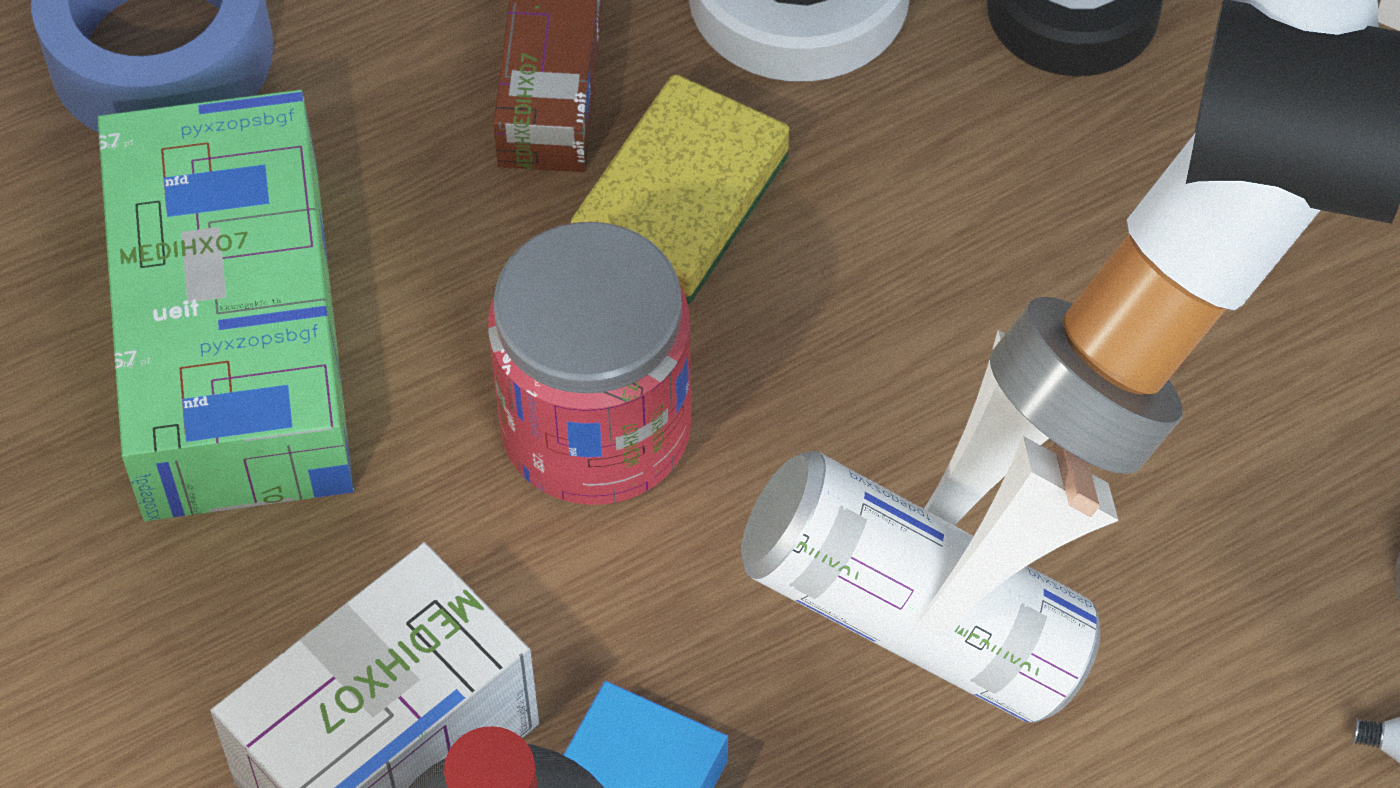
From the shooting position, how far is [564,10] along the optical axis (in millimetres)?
1534

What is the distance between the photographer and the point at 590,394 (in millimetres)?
1354

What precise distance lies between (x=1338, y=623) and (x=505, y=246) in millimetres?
432

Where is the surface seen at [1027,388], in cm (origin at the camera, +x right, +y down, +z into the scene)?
(11.7, -0.2, 111.4)

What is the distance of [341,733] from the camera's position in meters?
1.296

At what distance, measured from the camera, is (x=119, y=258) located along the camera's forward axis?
4.700ft

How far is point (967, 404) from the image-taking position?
4.803 feet

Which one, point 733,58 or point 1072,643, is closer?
point 1072,643

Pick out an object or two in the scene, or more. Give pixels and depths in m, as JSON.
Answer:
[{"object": "box", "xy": [380, 687], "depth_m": 1.306}]

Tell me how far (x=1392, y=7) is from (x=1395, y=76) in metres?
0.525

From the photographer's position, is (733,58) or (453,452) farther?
(733,58)

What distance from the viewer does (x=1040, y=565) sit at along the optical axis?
4.663 ft

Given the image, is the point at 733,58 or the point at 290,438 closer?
the point at 290,438

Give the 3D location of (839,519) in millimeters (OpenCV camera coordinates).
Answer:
(51, 46, 1142)

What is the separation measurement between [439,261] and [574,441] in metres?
0.166

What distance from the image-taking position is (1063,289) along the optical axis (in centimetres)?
149.6

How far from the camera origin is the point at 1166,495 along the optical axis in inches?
56.66

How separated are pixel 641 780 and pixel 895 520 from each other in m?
0.239
